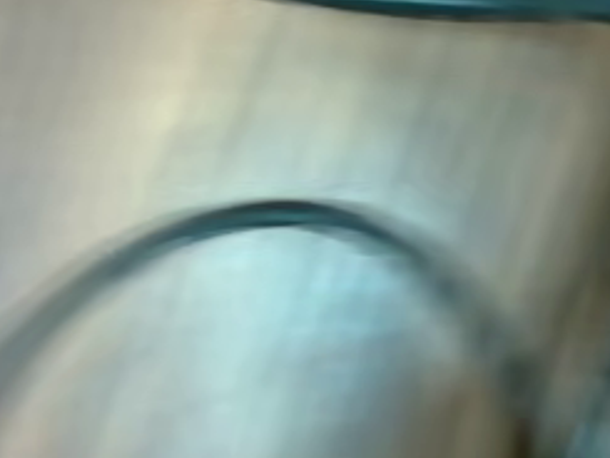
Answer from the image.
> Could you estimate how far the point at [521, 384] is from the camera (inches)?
4.9 inches
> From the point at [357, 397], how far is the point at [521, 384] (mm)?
27 millimetres
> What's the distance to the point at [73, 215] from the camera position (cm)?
14.3 centimetres
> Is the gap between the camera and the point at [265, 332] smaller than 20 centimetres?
yep
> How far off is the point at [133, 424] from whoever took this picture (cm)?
14.2 centimetres
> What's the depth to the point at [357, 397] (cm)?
13.2 centimetres
